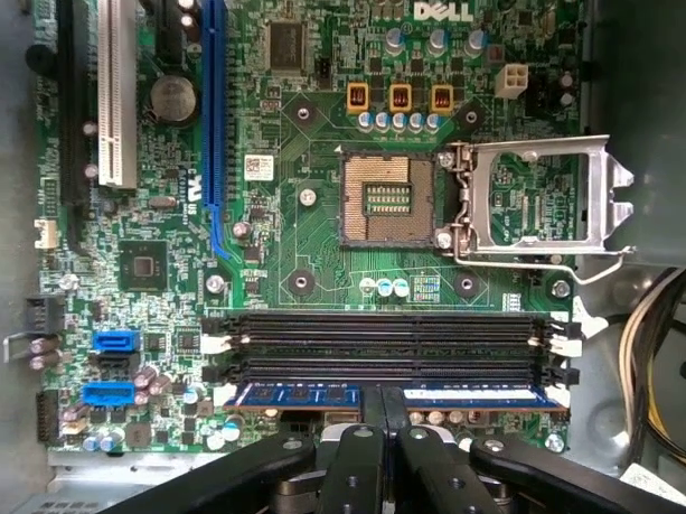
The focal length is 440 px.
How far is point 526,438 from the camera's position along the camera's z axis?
20.4 cm

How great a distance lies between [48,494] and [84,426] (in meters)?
0.04

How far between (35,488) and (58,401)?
4.2cm

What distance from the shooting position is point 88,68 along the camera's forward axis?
19.4 cm

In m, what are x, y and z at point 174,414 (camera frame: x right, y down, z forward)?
(-0.078, 0.073, 0.204)

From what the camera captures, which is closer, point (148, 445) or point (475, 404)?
point (475, 404)

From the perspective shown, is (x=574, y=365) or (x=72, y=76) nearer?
(x=72, y=76)

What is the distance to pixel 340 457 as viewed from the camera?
0.10 metres

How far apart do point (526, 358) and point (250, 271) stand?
5.14 inches

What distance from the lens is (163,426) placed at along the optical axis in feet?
0.67

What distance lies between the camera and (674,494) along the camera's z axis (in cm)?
17.3

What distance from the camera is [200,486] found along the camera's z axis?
88 mm

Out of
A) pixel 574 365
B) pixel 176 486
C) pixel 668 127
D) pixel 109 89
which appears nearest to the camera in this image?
pixel 176 486

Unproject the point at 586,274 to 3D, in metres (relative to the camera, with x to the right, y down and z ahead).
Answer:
(0.117, 0.009, 0.209)

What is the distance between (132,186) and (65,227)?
0.04 metres

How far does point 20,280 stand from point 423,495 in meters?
0.19

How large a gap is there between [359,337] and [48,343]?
0.14 meters

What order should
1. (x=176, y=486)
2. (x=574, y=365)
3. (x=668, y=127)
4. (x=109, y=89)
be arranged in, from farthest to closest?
(x=574, y=365) > (x=109, y=89) > (x=668, y=127) > (x=176, y=486)

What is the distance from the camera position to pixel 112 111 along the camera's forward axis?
187 mm

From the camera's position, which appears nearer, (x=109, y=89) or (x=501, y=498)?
(x=501, y=498)

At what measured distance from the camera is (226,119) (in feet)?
0.65

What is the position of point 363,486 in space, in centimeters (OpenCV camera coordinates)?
(0.4, 4.5, 8.6)

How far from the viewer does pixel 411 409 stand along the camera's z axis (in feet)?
0.60
